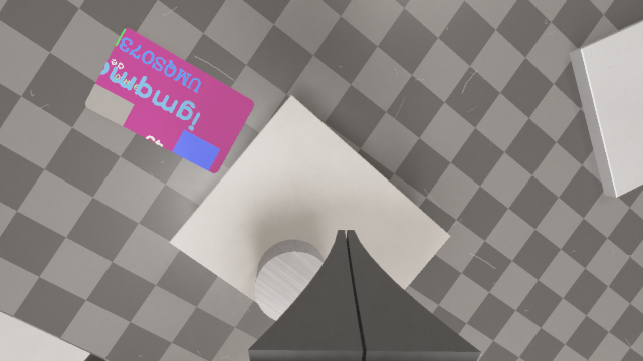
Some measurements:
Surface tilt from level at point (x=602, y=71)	0 deg
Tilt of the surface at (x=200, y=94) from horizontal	0 deg
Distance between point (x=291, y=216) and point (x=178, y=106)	102 mm
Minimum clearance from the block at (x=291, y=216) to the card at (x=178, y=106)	7 mm
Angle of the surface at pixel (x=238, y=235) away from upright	90 deg
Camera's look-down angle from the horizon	79 deg
